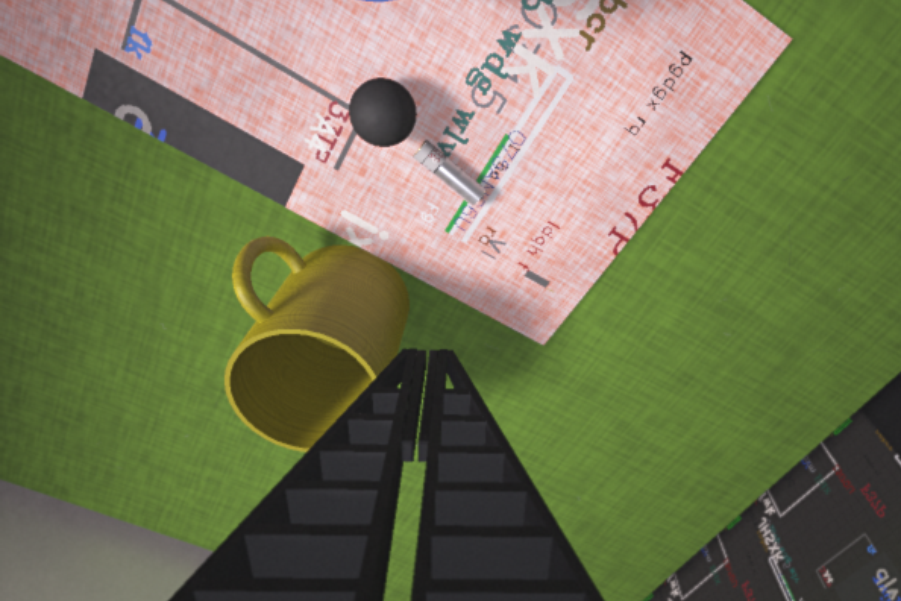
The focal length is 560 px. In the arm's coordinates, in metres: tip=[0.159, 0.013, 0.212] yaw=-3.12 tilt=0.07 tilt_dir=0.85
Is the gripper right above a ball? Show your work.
Ball: at (383, 113)
Spot straight below the gripper: (472, 131)
Offset right in the image ~ -0.050 m
Offset up in the image ~ 0.018 m
Image right, in the arm's axes = (cos(yaw), sin(yaw)) = (cos(-3.12), sin(-3.12)) = (-1.000, -0.022)
Image up, in the arm's axes = (-sin(yaw), cos(yaw)) = (0.022, -1.000)
Move = offset right * image right + offset up * image up = -0.050 * (-1.000, -0.022) + 0.018 * (0.022, -1.000) = (0.050, -0.017) m
Goal = tip + move = (0.159, 0.013) + (0.050, -0.017) = (0.209, -0.004) m
Length of the move = sqrt(0.050**2 + (-0.017)**2) = 0.053 m
Lined up (within 0.02 m)? 0.053 >= 0.02, so no
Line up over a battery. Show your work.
Battery: at (449, 173)
Spot straight below the gripper: (472, 131)
Offset right in the image ~ -0.014 m
Offset up in the image ~ -0.025 m
Image right, in the arm's axes = (cos(yaw), sin(yaw)) = (cos(-3.12), sin(-3.12)) = (-1.000, -0.022)
Image up, in the arm's axes = (-sin(yaw), cos(yaw)) = (0.022, -1.000)
Move = offset right * image right + offset up * image up = -0.014 * (-1.000, -0.022) + (-0.025) * (0.022, -1.000) = (0.013, 0.025) m
Goal = tip + move = (0.159, 0.013) + (0.013, 0.025) = (0.172, 0.038) m
Length of the move = sqrt(0.013**2 + 0.025**2) = 0.028 m
Lined up already (within 0.02 m)? 0.028 >= 0.02, so no
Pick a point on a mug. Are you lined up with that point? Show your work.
Mug: at (308, 369)
Spot straight below the gripper: (472, 131)
Offset right in the image ~ -0.115 m
Offset up in the image ~ -0.168 m
Image right, in the arm's axes = (cos(yaw), sin(yaw)) = (cos(-3.12), sin(-3.12)) = (-1.000, -0.022)
Image up, in the arm's axes = (-sin(yaw), cos(yaw)) = (0.022, -1.000)
Move = offset right * image right + offset up * image up = -0.115 * (-1.000, -0.022) + (-0.168) * (0.022, -1.000) = (0.111, 0.171) m
Goal = tip + move = (0.159, 0.013) + (0.111, 0.171) = (0.270, 0.184) m
Length of the move = sqrt(0.111**2 + 0.171**2) = 0.204 m
Lined up (within 0.02 m)? 0.204 >= 0.02, so no
